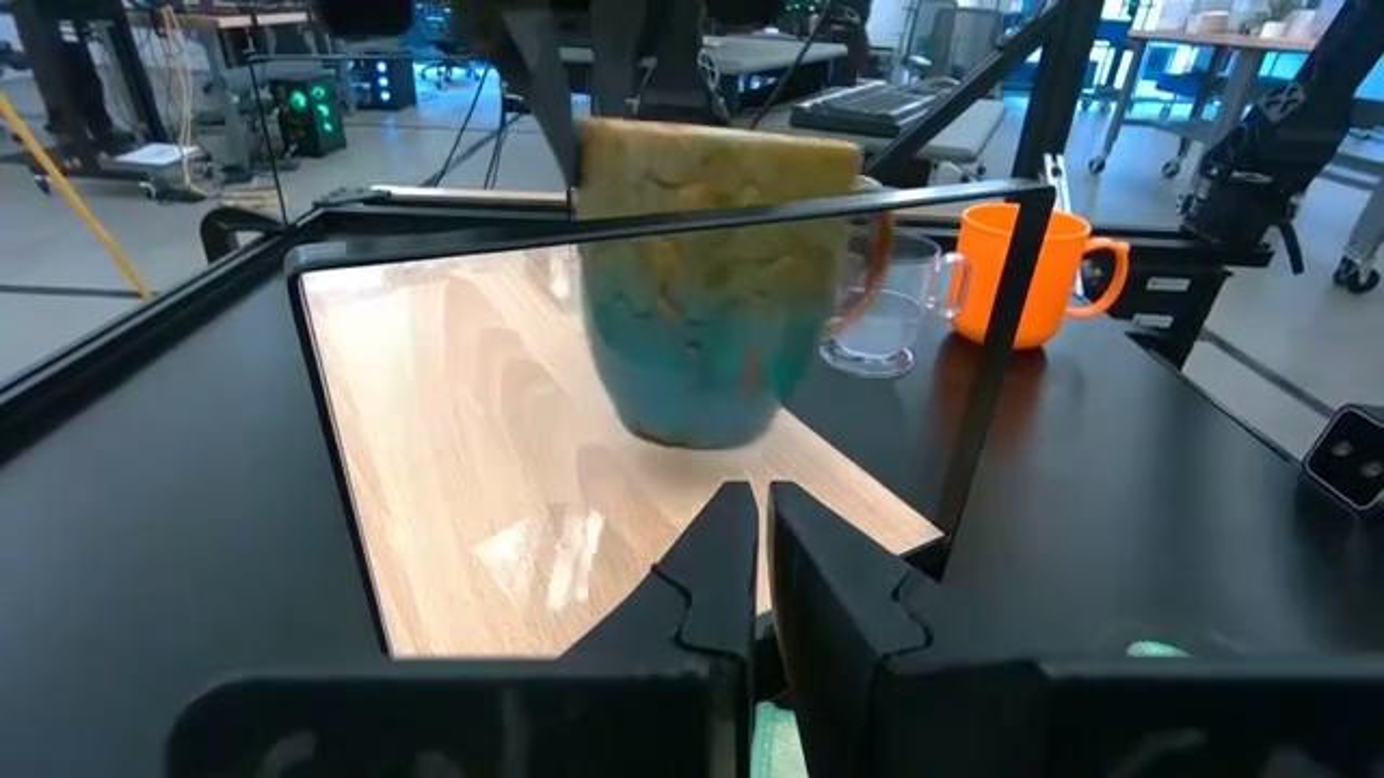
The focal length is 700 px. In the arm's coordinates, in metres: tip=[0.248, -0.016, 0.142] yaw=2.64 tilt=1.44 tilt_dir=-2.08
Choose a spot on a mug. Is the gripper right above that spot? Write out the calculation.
Mug: pixel (703, 292)
Spot straight below the gripper: below the image
Offset right in the image ≈ -0.009 m
Offset up in the image ≈ 0.120 m
Image right, in the arm's axes = (cos(yaw), sin(yaw)) = (cos(2.64), sin(2.64)) = (-0.877, 0.481)
Image up, in the arm's axes = (-sin(yaw), cos(yaw)) = (-0.481, -0.877)
Move = offset right * image right + offset up * image up = -0.009 * (-0.877, 0.481) + 0.120 * (-0.481, -0.877) = (-0.050, -0.110) m
Goal = tip + move = (0.248, -0.016) + (-0.050, -0.110) = (0.198, -0.126) m
Length of the move = sqrt((-0.050)^2 + (-0.110)^2) = 0.121 m
Lined up (within 0.02 m)? 0.121 >= 0.02, so no
